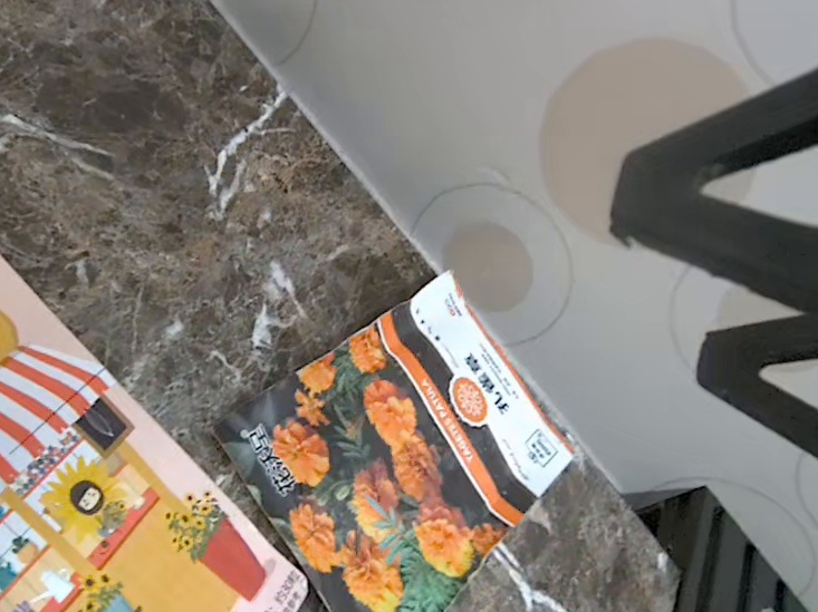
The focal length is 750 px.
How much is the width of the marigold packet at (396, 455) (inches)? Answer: approximately 4.2 inches
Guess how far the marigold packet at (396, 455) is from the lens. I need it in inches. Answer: approximately 13.0 inches
